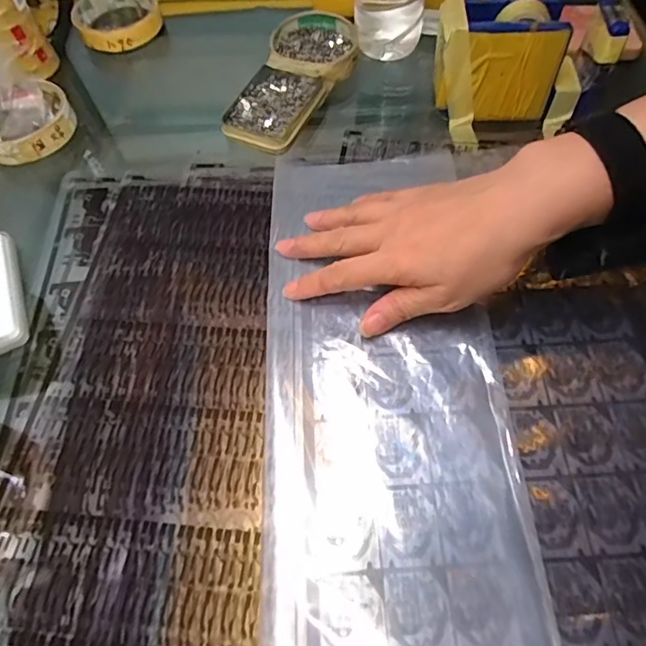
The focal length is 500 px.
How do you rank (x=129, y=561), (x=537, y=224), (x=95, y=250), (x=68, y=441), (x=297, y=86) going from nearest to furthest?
(x=537, y=224)
(x=129, y=561)
(x=68, y=441)
(x=95, y=250)
(x=297, y=86)

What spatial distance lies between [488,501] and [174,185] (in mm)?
316

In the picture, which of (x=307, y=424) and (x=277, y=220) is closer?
(x=307, y=424)

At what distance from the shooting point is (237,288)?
13.49 inches

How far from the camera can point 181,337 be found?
329 millimetres

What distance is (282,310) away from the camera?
0.33 meters

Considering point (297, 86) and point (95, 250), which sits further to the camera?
point (297, 86)

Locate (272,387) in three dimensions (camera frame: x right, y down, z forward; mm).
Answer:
(-30, 39, 306)

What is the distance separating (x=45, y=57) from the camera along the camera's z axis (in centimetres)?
46.0

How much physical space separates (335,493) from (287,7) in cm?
49.6

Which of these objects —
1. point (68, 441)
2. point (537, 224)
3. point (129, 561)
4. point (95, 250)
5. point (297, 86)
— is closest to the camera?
point (537, 224)

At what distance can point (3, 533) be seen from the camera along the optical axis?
0.28 meters

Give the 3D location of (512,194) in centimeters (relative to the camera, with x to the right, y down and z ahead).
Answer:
(9.8, -6.7, 24.9)

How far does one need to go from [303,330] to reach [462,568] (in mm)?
159

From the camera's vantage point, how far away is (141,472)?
0.952ft

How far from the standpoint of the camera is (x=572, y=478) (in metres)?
0.27

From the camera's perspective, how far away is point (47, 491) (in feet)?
0.95

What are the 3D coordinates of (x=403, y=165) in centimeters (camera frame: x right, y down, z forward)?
(6.4, -12.5, 38.4)

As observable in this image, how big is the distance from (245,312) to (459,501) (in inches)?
6.84

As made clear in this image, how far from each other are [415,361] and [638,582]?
156mm

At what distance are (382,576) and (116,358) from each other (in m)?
0.21

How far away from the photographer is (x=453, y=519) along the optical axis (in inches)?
10.45

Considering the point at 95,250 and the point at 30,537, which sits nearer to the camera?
the point at 30,537
